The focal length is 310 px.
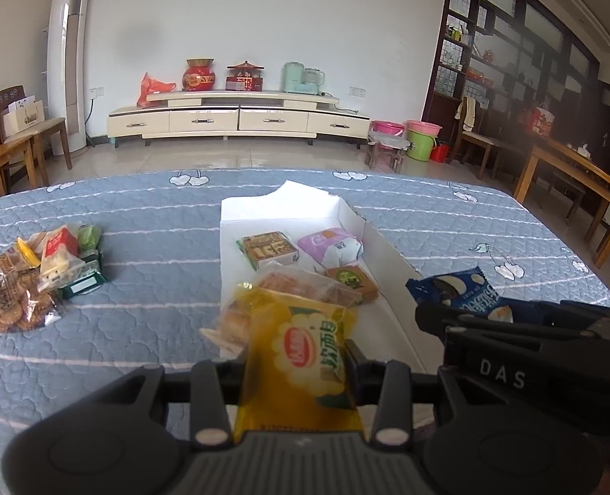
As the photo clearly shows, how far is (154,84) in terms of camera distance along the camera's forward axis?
2.204 m

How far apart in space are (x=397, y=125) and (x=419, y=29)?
1.139 metres

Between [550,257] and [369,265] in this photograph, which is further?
[550,257]

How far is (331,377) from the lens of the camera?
96 millimetres

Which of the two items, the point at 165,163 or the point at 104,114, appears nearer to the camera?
the point at 165,163

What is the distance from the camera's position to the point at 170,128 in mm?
2279

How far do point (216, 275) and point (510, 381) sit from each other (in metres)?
0.281

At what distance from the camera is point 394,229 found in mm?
442

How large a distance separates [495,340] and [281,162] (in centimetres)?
225.4

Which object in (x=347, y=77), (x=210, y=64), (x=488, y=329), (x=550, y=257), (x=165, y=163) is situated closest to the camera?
(x=488, y=329)

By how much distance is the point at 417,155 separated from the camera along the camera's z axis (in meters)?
2.797

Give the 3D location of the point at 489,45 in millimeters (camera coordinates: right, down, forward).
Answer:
(2172, -2473, 2558)

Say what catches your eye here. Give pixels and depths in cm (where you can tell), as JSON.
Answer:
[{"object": "blue quilted cover", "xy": [140, 234], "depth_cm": 35.4}, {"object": "shallow white cardboard box", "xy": [387, 250], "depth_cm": 31.7}, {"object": "brown-patterned square biscuit pack", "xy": [269, 249], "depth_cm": 32.1}, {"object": "small round brown pastry pack", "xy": [352, 280]}, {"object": "lilac-and-white wrapped cake", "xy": [331, 247], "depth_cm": 32.8}]

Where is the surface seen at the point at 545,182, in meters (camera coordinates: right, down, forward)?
(3.420, -1.031, 3.326)

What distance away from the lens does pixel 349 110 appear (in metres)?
2.741

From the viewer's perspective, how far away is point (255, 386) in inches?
3.64

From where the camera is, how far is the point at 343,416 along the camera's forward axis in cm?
9.0

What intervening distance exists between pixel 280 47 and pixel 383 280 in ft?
8.934
